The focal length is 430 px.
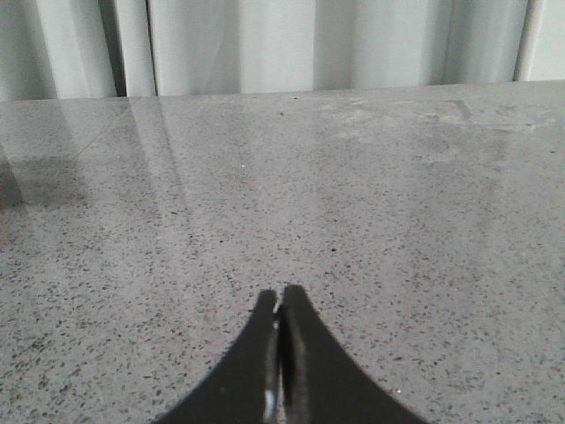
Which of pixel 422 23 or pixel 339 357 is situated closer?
pixel 339 357

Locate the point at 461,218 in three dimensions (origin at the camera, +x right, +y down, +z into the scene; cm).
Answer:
(12.7, 1.2, 30.5)

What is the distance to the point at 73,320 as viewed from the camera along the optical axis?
8.98 inches

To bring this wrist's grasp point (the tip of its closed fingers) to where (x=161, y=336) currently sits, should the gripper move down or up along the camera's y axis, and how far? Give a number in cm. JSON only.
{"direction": "down", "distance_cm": 3.4}

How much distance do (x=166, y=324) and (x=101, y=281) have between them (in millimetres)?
60

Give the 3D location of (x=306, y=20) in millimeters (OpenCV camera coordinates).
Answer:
(37, -247, 597)

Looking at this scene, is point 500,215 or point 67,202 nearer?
point 500,215

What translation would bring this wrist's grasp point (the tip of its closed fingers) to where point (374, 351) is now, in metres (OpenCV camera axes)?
(0.041, 0.037, 0.086)

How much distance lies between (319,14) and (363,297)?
1.558ft

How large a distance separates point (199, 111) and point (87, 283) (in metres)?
0.355

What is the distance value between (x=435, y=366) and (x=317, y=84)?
51.3 cm

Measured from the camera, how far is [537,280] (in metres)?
0.243

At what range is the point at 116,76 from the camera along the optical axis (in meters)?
0.650

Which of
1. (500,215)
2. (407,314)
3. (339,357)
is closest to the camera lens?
(339,357)

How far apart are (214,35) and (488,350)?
1.778 ft

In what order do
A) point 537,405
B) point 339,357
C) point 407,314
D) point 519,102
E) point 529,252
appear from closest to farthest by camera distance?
1. point 339,357
2. point 537,405
3. point 407,314
4. point 529,252
5. point 519,102

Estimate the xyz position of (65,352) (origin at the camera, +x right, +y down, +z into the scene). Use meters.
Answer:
(-0.102, 0.072, 0.208)

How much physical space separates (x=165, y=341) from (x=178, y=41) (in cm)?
49.9

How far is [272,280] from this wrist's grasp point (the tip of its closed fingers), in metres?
0.135

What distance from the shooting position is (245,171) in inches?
15.40

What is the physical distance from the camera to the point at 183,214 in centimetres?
32.5

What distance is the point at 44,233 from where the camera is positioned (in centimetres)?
30.7

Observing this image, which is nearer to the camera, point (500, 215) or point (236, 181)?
point (500, 215)

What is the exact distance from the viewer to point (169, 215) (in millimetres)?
324

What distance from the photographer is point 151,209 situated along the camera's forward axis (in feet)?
1.096

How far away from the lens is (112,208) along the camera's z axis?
0.338m

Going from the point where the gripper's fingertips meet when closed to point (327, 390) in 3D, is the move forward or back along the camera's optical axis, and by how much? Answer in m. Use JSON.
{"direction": "back", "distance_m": 0.048}
